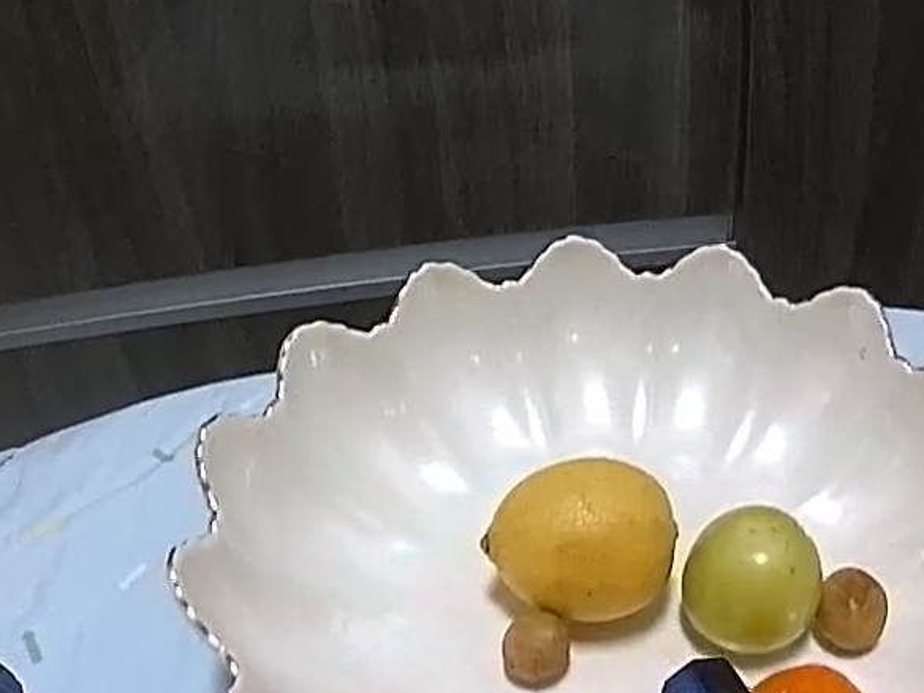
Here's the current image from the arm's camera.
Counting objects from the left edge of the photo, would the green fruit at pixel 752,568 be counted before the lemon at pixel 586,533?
No.

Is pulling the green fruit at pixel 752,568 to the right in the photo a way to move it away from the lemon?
Yes.

